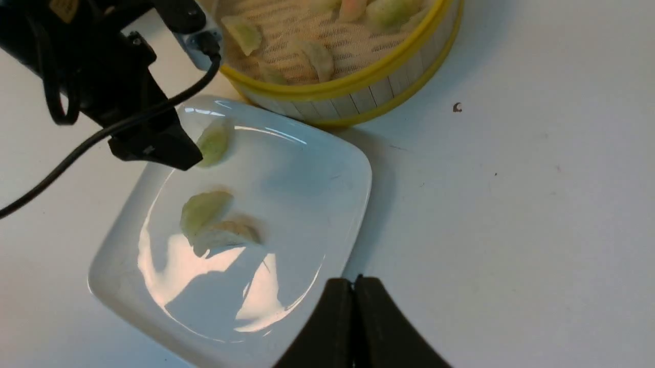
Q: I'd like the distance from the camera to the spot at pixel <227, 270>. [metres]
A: Estimated at 0.430 metres.
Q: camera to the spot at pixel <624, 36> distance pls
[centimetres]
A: Depth: 40.7 centimetres.
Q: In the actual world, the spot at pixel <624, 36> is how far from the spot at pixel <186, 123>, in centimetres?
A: 42.0 centimetres
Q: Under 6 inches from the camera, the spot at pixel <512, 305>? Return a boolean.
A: False
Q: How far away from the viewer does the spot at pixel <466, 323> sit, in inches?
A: About 14.5 inches from the camera.
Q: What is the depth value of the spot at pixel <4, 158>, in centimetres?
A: The camera is 55.3 centimetres from the spot at pixel <4, 158>.
